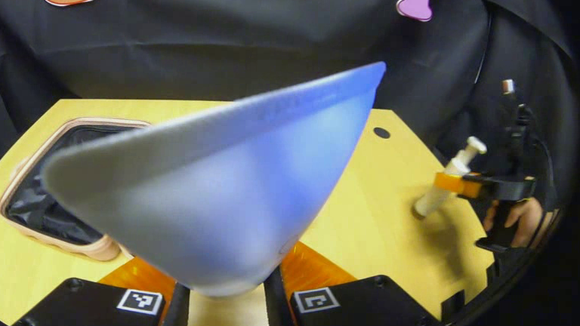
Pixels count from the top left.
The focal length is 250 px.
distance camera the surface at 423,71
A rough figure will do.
The camera is 621 mm from the surface at 423,71.

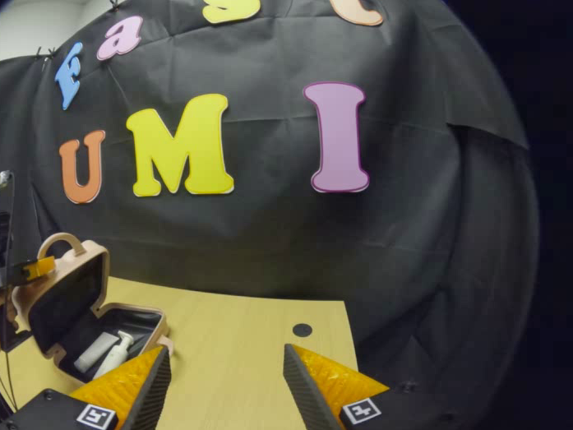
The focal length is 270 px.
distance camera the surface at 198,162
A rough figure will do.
The camera is 711 mm from the surface at 198,162.

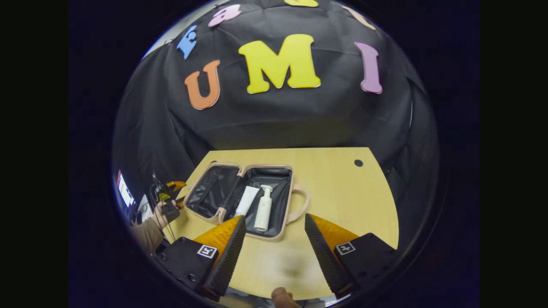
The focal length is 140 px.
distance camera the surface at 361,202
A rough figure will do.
The camera is 437 mm from the surface at 361,202.

